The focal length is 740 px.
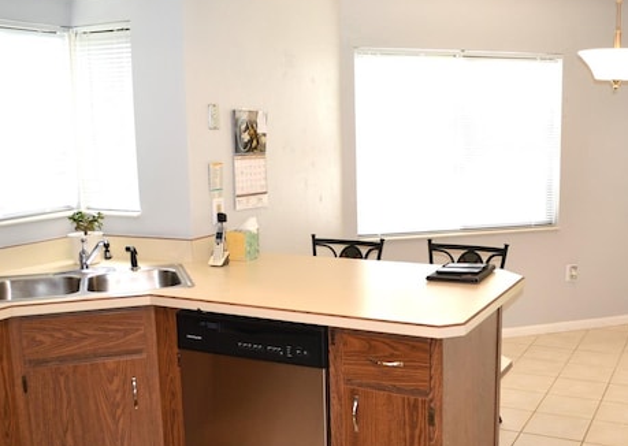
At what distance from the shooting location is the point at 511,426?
147 inches

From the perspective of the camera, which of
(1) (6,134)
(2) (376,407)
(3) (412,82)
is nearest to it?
(2) (376,407)

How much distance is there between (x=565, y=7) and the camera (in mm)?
5100

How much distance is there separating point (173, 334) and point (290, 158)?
1.59m

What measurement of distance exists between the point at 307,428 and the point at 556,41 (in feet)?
12.0

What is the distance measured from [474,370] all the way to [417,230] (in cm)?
244

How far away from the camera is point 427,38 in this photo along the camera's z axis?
4890mm

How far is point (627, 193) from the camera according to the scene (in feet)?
17.7

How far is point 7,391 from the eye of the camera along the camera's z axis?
2702 millimetres

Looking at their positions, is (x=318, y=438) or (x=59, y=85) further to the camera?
(x=59, y=85)

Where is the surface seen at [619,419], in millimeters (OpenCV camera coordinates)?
(1603, 1031, 3778)

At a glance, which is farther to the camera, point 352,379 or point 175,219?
point 175,219

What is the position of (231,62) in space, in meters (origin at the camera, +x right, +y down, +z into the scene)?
(-0.40, -0.79, 3.67)

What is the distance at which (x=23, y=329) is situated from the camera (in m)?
2.73

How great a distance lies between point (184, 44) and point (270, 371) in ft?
5.25

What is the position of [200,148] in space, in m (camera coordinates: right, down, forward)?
(-0.53, -0.35, 3.50)

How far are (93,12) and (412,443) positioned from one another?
8.40 ft

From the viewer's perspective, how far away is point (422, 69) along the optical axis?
4904 mm

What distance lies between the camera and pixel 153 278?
3.33 metres

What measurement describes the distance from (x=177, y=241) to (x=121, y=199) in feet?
1.45

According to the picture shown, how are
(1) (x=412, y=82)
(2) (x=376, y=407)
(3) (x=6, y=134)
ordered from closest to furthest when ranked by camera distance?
1. (2) (x=376, y=407)
2. (3) (x=6, y=134)
3. (1) (x=412, y=82)

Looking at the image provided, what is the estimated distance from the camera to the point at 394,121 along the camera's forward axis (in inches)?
192
